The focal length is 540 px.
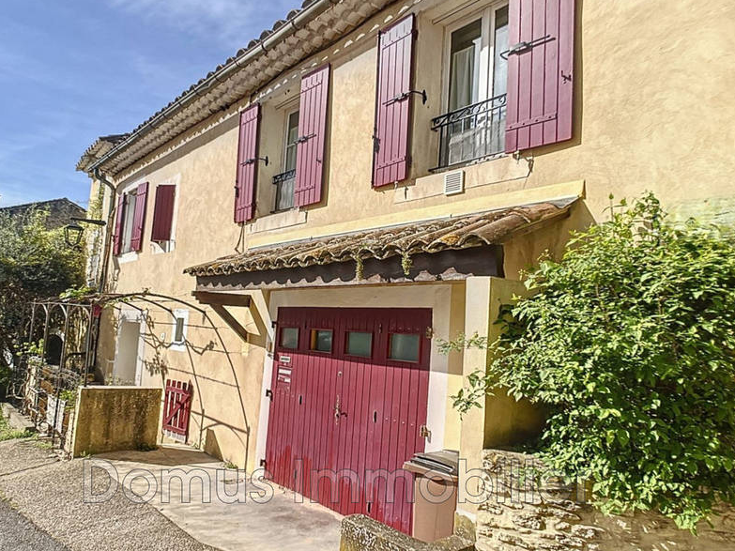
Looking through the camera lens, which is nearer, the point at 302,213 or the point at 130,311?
the point at 302,213

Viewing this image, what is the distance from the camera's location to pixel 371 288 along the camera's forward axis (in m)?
6.01

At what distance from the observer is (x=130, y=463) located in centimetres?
732

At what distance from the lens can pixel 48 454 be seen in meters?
7.71

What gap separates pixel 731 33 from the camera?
12.9 feet

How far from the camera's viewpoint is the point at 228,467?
7611 millimetres

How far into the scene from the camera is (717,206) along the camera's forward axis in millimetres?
3772

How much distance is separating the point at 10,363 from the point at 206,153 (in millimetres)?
9043

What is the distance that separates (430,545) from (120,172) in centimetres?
1179

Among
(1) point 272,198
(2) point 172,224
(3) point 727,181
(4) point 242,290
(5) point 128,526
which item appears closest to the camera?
(3) point 727,181

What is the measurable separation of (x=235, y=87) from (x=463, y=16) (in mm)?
4107

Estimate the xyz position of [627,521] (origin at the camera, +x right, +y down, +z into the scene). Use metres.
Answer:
(1.55, 1.47, 3.32)

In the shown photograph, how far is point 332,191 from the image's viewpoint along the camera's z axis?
6.83m

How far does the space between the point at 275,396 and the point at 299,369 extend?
0.65 m

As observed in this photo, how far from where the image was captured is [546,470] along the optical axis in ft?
11.4

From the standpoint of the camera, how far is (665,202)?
403 cm

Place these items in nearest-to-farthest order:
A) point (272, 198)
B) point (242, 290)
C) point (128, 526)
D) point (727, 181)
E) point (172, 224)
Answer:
point (727, 181)
point (128, 526)
point (242, 290)
point (272, 198)
point (172, 224)

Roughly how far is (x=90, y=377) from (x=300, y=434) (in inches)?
257

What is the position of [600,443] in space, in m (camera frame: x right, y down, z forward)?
(1.37, 1.00, 3.28)

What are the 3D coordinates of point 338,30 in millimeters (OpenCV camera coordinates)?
(-390, -3108, 6955)

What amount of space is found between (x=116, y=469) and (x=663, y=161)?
278 inches

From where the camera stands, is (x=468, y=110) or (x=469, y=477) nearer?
(x=469, y=477)

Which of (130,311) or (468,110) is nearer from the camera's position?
(468,110)
